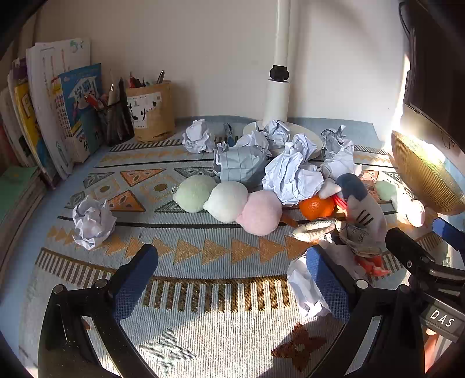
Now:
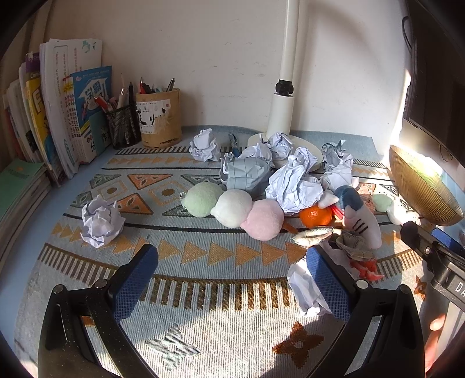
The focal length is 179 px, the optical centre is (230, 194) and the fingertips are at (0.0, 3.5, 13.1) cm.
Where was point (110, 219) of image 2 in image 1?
[100, 219]
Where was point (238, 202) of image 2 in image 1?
[232, 195]
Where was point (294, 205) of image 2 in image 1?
[293, 196]
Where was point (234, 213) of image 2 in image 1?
[229, 207]
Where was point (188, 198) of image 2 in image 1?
[180, 192]
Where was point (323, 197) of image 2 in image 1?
[323, 186]
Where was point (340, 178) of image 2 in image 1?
[342, 166]
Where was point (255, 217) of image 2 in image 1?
[250, 210]
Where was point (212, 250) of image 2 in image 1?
[206, 247]
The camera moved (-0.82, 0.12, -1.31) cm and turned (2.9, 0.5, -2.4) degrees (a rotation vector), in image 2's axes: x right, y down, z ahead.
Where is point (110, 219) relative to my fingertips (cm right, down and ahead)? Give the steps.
Same point in image 1: (100, 219)
Lens distortion: too large to triangulate
Depth ~ 15.4 cm
Right of the camera ~ -12.5 cm
Down from the camera ~ 2.6 cm
Offset = (right, down, depth) - fingertips = (-12.5, 2.6, 15.4) - (0.0, 3.5, 13.1) = (-12.5, -0.9, 2.3) cm
Between the fingers? no
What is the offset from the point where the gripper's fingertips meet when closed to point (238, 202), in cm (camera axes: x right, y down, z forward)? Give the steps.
Same point in image 1: (232, 195)
Lens distortion: small
Without the rotation = (232, 195) rotated by (-2.9, -0.5, 2.4) degrees = (230, 204)
Shift in x = 230 - 238 = -8 px, too small to triangulate
Depth ~ 18.9 cm
Right of the camera = (x - centre x) * depth / focal length = (238 - 230) * 18.9 / 179 = 0.8 cm
Down from the camera = (y - centre y) * depth / focal length = (202 - 194) * 18.9 / 179 = 0.8 cm
Offset = (right, down, depth) - fingertips = (0.8, 0.8, 18.9) - (0.0, 3.5, 13.1) = (0.8, -2.7, 5.8) cm
Between the fingers? no
